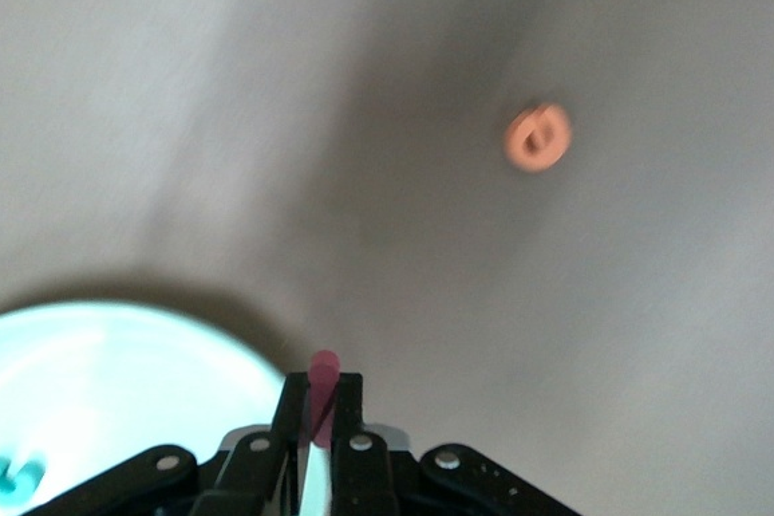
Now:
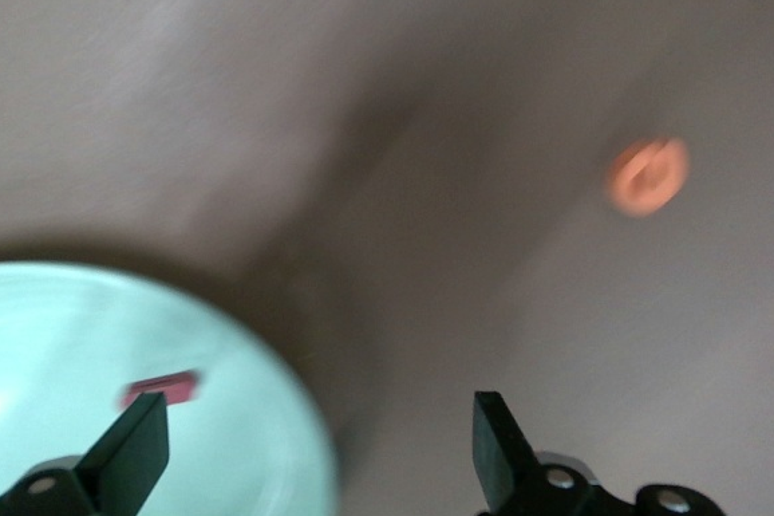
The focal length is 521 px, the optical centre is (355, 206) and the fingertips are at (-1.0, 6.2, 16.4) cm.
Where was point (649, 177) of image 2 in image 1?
[538, 140]
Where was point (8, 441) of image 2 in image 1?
[63, 452]
